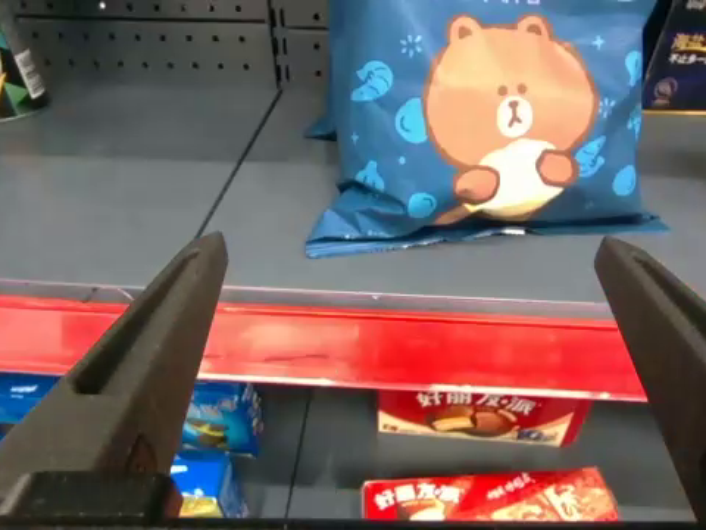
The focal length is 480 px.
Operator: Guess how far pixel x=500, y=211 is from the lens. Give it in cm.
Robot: 22.8 centimeters
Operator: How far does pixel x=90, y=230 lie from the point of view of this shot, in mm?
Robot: 273 millimeters
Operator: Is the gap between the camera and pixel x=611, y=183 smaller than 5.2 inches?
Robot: no
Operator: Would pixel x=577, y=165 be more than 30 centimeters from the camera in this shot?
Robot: no
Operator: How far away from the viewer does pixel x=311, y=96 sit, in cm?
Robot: 40.4 centimeters
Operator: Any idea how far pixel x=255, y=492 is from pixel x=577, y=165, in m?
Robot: 0.472 meters
